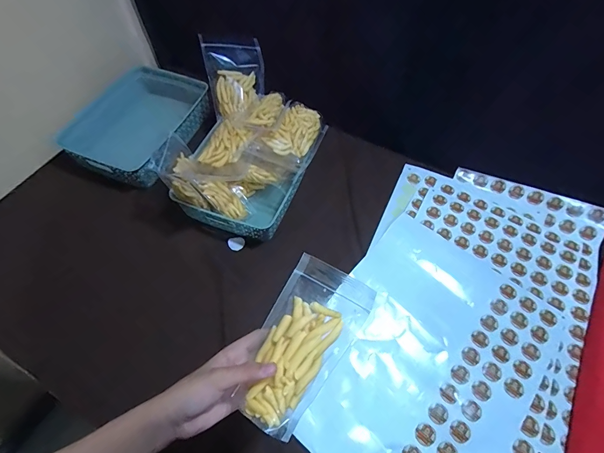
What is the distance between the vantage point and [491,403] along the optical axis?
0.56m

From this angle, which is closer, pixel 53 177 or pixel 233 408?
pixel 233 408

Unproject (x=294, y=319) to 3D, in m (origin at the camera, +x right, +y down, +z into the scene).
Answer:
(-0.008, 0.098, 0.362)

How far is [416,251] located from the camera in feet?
2.33

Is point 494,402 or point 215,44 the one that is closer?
point 494,402

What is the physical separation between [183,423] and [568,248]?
0.78 m

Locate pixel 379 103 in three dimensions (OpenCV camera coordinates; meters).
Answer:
(0.195, -0.309, 0.861)

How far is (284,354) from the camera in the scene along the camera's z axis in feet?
1.13

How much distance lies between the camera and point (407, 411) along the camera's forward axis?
560 millimetres

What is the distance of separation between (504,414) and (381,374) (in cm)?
20.0

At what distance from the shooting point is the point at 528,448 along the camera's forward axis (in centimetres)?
53.2

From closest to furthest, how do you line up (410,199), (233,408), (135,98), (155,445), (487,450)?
(155,445) → (233,408) → (487,450) → (410,199) → (135,98)

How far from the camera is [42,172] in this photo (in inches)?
31.65

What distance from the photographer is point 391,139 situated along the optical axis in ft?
2.96

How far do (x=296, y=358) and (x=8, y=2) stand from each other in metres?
0.78

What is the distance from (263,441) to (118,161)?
725mm

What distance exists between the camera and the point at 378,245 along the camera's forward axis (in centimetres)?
71.3

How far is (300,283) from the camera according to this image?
384mm

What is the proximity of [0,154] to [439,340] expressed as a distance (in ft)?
3.37

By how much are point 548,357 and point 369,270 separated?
0.34 metres

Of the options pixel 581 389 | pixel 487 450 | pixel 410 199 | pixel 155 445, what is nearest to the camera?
pixel 155 445

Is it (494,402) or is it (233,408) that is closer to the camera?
(233,408)

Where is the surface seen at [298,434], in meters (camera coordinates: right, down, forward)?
(-0.005, 0.326, 0.538)
